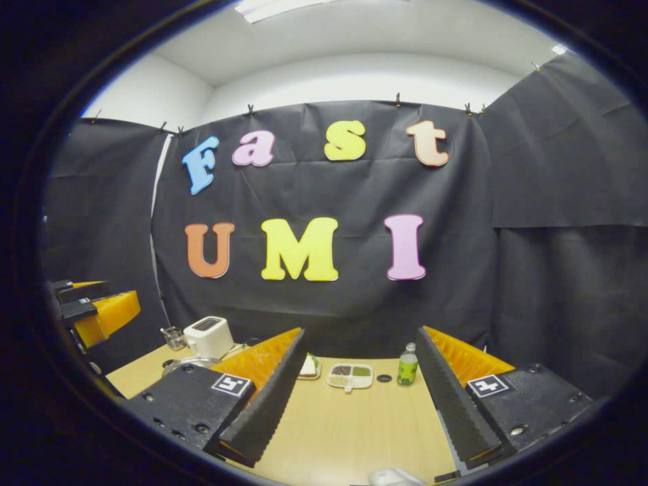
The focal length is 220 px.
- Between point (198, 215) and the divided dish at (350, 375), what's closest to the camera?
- It looks like the divided dish at (350, 375) is nearer.
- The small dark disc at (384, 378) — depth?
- The small dark disc at (384, 378) sits about 24.1 inches away.
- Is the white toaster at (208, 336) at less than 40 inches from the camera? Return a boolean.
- True
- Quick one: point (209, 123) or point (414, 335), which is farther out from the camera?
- Point (209, 123) lies farther out.
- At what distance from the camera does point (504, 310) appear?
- Close to 25.6 inches.
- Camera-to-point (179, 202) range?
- Close to 40.8 inches.
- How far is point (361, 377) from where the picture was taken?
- 24.5 inches or so.
